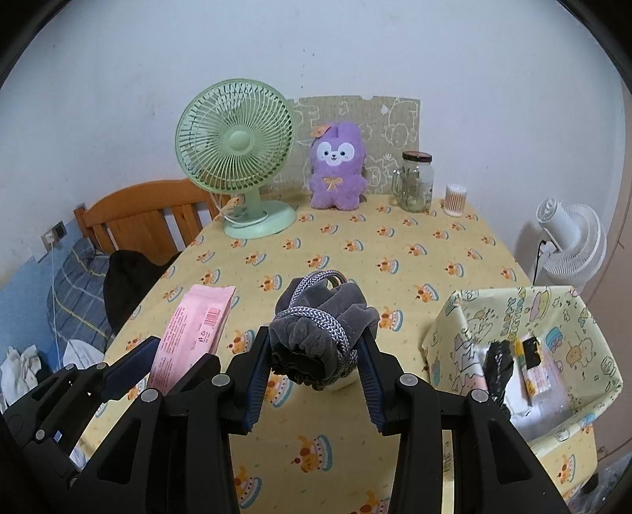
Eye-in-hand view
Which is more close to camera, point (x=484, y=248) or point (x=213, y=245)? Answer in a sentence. It looks like point (x=484, y=248) is nearer.
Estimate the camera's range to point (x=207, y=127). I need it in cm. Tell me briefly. 31.9 centimetres from the camera.
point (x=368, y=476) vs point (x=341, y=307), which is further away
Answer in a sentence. That would be point (x=368, y=476).
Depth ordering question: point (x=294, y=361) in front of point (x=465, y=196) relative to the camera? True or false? true
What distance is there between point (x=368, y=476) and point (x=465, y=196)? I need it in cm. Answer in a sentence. I'd say 58.3 centimetres.
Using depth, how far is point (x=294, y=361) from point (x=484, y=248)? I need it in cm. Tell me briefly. 47.4 centimetres or so.
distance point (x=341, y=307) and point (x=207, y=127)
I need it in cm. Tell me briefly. Straight line: 37.6 centimetres.
